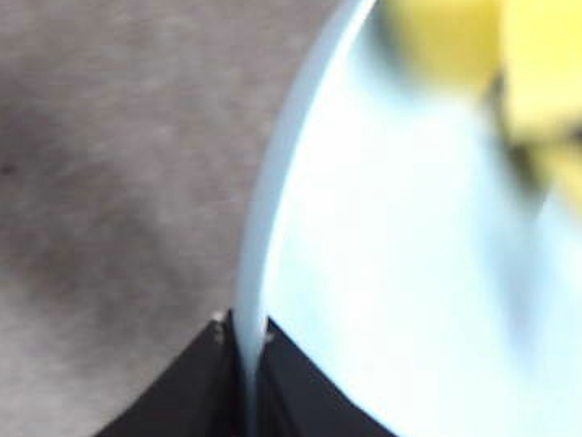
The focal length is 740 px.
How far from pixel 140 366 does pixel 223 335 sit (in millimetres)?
161

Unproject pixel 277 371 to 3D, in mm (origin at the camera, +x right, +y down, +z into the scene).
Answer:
(-2, 22, 107)

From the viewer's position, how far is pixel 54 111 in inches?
10.68

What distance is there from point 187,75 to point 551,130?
0.175m

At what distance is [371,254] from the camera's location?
0.151 metres

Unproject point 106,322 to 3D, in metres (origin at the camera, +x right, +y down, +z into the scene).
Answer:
(-0.067, 0.038, 0.268)

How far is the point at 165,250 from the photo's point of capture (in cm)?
28.5

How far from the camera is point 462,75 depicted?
158 millimetres

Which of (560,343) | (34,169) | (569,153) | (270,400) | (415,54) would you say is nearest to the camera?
(270,400)

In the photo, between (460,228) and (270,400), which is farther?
(460,228)

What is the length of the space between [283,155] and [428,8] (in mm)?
47

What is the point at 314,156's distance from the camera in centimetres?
13.9

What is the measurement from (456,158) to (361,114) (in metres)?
0.031

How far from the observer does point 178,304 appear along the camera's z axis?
0.283 metres

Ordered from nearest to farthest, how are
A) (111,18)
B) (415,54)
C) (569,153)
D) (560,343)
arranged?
(415,54) → (569,153) → (560,343) → (111,18)

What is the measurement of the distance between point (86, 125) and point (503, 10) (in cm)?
17.4

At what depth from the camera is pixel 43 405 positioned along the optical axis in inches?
9.88

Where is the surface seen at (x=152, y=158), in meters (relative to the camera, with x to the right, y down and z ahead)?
(-0.055, -0.024, 0.288)

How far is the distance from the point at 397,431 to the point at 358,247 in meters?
0.041

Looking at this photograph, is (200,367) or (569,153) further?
(569,153)

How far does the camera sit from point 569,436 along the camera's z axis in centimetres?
19.9

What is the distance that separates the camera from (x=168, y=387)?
10.1 cm

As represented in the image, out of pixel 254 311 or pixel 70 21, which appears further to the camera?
pixel 70 21
